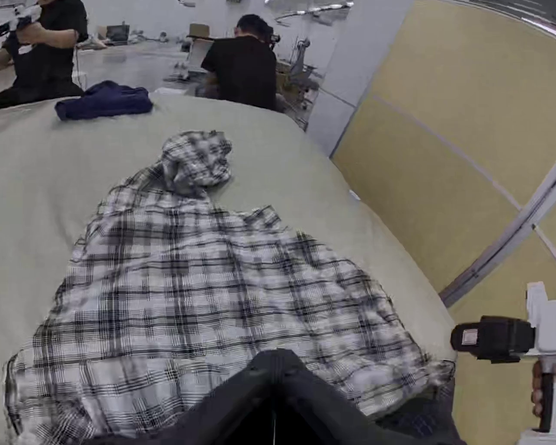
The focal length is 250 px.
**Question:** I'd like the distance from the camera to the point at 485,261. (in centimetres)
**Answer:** 61.9

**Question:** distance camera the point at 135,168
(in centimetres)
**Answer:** 47.2

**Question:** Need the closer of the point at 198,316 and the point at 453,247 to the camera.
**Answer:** point at 198,316

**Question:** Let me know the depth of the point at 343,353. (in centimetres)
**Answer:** 26.6

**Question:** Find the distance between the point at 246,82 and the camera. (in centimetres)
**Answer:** 127.3

